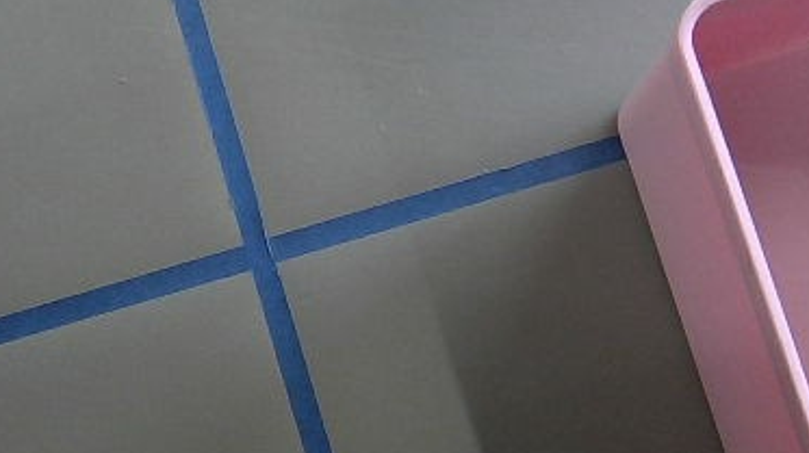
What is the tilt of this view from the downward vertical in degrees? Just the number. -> 7
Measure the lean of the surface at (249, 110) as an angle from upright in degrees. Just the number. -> 90
